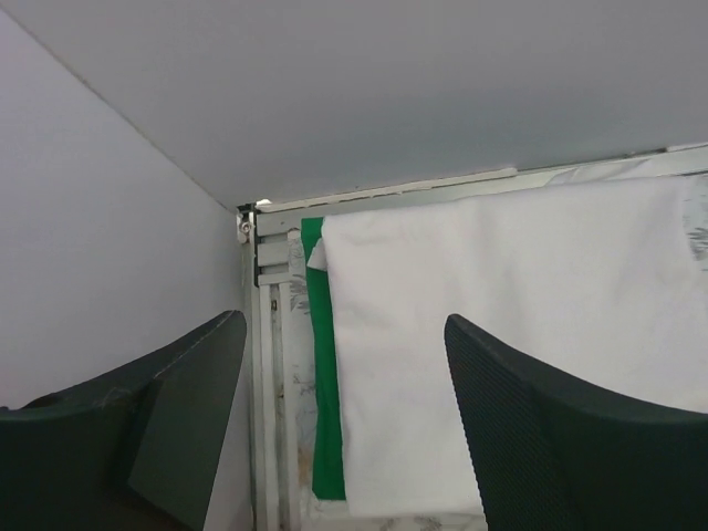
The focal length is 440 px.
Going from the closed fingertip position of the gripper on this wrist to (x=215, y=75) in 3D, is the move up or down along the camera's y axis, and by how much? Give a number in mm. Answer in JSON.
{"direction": "up", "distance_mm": 120}

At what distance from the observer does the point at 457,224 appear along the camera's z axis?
0.292 m

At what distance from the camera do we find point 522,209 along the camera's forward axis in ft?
0.938

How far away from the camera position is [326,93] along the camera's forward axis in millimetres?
249

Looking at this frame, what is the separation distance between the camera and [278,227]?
15.54 inches

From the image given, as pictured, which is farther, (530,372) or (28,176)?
(28,176)

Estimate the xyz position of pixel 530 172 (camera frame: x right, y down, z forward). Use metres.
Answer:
(0.155, -0.082, 0.362)

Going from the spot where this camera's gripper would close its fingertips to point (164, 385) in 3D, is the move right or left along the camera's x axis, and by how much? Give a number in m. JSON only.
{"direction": "left", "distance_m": 0.036}

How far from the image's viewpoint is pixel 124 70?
21.9 centimetres

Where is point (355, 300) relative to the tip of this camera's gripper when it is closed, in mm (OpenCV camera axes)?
(8, 3, 143)

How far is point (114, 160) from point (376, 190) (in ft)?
0.677

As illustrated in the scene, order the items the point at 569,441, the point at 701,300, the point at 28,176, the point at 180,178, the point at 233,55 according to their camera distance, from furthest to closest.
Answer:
the point at 180,178 → the point at 701,300 → the point at 233,55 → the point at 28,176 → the point at 569,441

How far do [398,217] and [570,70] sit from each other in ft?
0.434

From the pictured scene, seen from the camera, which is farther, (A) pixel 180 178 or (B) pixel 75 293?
(A) pixel 180 178

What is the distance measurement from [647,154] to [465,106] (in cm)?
18.5

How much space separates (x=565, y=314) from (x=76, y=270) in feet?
0.906

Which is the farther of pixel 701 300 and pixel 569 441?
pixel 701 300

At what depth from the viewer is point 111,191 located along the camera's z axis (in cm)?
24.5

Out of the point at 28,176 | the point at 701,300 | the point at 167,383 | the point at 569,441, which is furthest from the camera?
the point at 701,300

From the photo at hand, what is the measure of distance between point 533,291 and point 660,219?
9.1 centimetres

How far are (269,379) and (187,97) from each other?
0.766 feet

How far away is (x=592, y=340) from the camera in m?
0.260

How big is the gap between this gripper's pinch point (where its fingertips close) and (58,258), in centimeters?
14.6

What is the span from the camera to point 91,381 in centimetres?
8.9

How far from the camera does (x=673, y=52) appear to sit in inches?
9.44

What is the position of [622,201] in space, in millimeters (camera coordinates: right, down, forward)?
(178, -43, 276)

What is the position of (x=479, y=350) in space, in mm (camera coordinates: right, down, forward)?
(35, 21, 112)
